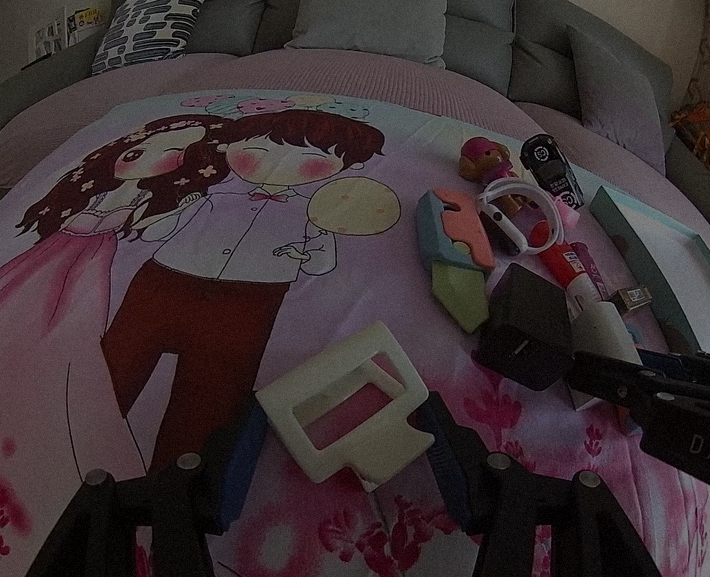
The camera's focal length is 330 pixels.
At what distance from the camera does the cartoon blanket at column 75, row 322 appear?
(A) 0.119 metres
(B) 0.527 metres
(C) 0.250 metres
A

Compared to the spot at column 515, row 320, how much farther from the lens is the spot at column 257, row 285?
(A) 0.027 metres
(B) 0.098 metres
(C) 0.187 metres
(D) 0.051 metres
A

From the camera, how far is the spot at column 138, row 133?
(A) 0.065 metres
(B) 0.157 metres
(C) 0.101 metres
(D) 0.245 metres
D

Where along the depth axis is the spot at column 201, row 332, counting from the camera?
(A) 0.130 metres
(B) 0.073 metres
A

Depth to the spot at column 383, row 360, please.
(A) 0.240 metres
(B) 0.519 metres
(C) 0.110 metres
C

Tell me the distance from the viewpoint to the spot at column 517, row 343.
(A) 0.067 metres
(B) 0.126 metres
B

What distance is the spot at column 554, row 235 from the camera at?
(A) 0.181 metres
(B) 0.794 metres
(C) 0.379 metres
A

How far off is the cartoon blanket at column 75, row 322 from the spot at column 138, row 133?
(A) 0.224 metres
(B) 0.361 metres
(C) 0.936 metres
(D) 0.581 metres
A

